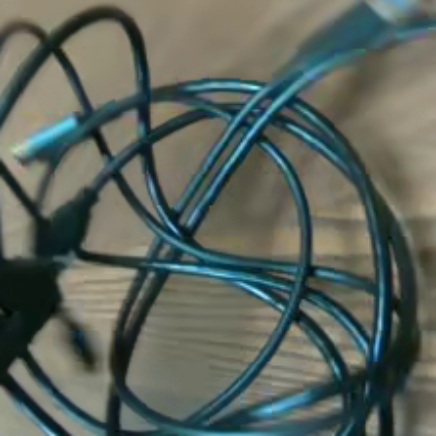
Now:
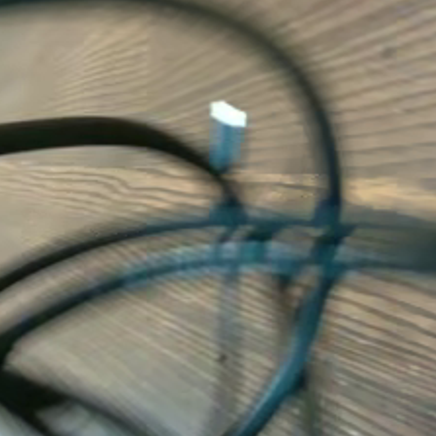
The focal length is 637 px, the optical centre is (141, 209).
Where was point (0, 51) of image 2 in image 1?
out of view
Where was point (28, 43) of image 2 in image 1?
out of view
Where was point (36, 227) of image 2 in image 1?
out of view
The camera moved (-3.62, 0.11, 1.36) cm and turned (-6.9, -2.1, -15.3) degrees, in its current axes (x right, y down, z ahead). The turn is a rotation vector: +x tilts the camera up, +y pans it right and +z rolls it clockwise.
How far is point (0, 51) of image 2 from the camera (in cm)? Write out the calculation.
Match in image 1: out of view, so can't triangulate
Depth by eye ≈ 88.1 cm
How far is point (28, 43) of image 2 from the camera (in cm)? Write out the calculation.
Match in image 1: out of view, so can't triangulate
Depth by eye ≈ 76.6 cm
